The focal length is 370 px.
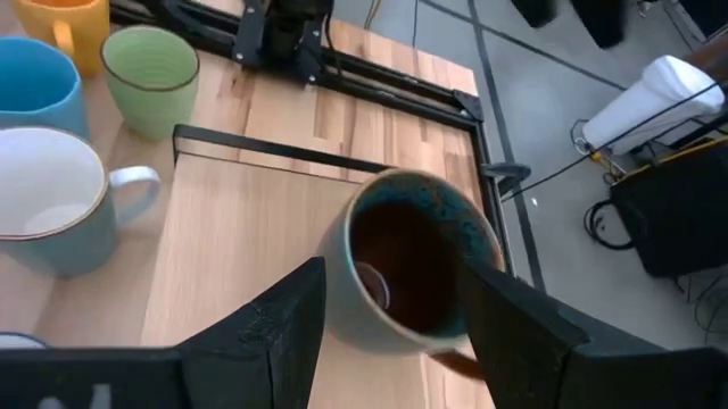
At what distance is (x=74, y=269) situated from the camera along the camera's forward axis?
329 millimetres

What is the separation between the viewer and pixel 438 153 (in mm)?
625

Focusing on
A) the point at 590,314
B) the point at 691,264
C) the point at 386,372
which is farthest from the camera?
the point at 691,264

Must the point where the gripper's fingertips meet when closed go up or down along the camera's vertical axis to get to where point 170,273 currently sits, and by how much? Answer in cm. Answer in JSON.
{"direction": "down", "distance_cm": 2.5}

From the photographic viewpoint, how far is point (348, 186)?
1.104 ft

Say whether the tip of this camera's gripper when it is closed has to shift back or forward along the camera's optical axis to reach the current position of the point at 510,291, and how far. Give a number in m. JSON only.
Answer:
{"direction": "back", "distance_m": 0.028}

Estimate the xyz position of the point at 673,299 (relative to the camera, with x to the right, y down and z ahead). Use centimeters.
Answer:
(178.5, 52.5, 210.1)

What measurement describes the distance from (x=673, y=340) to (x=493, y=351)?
100.46 inches

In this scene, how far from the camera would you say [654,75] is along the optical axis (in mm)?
2118

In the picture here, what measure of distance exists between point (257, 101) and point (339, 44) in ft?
0.695

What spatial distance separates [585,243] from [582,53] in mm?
2084

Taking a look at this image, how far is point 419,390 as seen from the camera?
11.01 inches

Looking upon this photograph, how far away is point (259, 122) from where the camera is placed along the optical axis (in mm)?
512

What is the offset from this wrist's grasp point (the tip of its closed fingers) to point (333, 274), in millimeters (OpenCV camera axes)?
(-26, 17, 89)

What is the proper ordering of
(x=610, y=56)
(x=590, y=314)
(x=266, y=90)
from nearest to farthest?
(x=266, y=90)
(x=590, y=314)
(x=610, y=56)

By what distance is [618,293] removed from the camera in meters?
1.941

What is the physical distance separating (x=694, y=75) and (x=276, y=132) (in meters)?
2.739

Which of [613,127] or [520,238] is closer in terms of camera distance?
[520,238]

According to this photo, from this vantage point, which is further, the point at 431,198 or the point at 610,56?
the point at 610,56

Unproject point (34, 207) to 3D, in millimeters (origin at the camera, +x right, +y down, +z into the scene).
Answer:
(-231, 0, 259)

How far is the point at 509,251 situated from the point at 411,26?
2198mm

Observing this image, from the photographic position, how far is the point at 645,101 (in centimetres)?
218.2

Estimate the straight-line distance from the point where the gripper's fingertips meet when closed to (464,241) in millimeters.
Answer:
143

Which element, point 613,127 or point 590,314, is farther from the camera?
point 613,127

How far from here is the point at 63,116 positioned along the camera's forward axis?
326 millimetres

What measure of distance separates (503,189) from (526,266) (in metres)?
1.260

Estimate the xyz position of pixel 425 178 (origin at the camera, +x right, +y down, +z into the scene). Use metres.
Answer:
(0.039, -0.017, 0.226)
